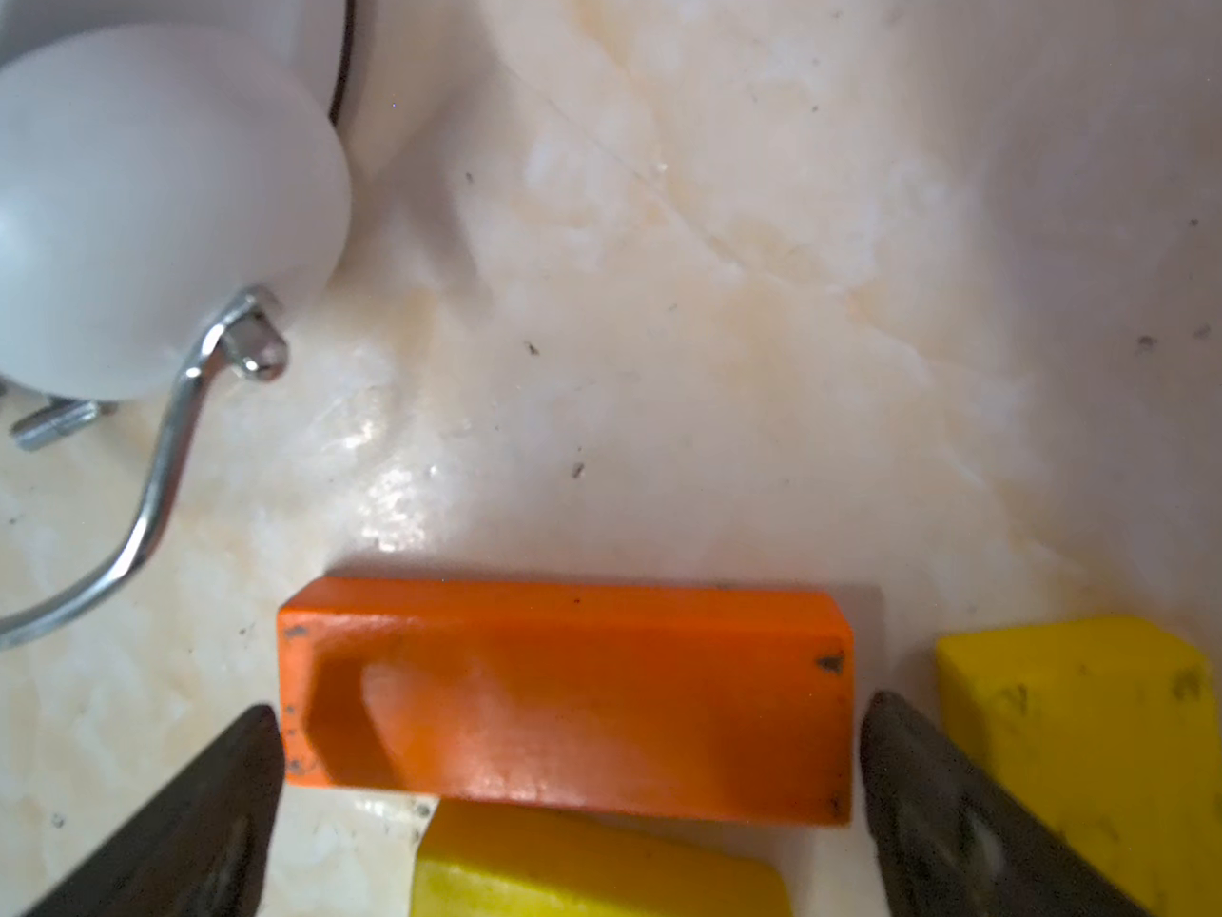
Question: Give me the longest visible dimension of the orange bar @ (590, 697).
Answer: 0.089 m

